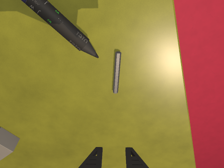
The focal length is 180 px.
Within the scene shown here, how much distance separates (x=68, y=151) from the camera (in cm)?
33.5

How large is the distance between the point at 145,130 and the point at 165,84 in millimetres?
92

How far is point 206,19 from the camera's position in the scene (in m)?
1.09

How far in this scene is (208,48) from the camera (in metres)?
1.19

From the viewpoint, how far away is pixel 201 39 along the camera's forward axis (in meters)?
1.16

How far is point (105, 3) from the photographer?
0.20 metres

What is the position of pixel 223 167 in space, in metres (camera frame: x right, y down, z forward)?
(1.156, 0.868, 1.918)

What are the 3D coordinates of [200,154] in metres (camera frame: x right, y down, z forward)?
(0.862, 0.682, 1.794)

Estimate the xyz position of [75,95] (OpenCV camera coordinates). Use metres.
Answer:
(-0.053, 0.017, 0.264)

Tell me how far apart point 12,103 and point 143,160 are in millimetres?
251

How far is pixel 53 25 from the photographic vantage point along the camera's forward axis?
193 mm

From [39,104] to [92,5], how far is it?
0.16 meters

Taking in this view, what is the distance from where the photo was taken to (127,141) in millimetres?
319

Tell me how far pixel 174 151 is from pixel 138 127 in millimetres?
94

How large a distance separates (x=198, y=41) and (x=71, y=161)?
1104 millimetres

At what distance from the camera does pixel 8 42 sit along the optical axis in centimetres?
22.0

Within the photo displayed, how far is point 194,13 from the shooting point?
107.0cm
